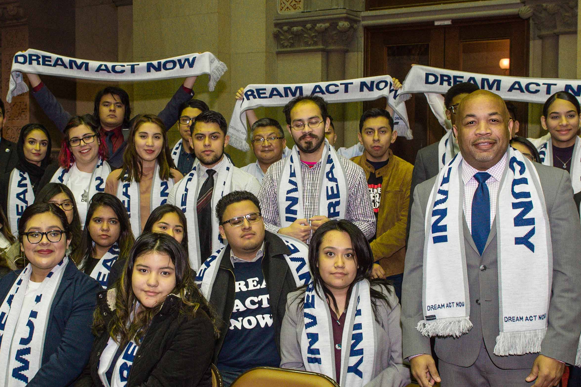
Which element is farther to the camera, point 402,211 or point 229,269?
point 402,211

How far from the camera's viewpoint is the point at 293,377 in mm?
2706

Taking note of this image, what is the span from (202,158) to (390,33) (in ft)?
14.1

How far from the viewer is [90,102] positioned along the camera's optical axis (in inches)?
338

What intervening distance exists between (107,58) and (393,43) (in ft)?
10.1

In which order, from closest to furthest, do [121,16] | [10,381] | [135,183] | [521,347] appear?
[521,347], [10,381], [135,183], [121,16]

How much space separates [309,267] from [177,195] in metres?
1.06

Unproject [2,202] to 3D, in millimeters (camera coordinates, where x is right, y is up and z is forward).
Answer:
(-1868, -54, 4854)

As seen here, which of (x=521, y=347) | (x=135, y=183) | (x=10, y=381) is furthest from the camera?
(x=135, y=183)

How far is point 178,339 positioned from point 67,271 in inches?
31.6

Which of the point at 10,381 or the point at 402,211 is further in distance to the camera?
the point at 402,211

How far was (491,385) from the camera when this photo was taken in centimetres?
265

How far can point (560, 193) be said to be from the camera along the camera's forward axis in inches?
104

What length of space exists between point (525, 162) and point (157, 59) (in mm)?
5837

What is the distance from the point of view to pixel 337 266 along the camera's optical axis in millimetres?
3066

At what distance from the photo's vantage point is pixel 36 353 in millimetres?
3066

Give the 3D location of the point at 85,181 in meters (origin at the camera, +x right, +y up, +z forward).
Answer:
(-1.21, 0.07, 4.46)

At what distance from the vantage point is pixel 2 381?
3067 mm

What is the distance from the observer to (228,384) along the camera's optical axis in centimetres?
327

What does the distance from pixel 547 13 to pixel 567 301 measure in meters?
4.94

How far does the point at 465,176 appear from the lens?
274 centimetres

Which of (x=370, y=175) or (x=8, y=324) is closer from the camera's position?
(x=8, y=324)

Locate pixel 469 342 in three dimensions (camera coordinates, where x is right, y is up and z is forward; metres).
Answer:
(0.60, -0.50, 2.64)
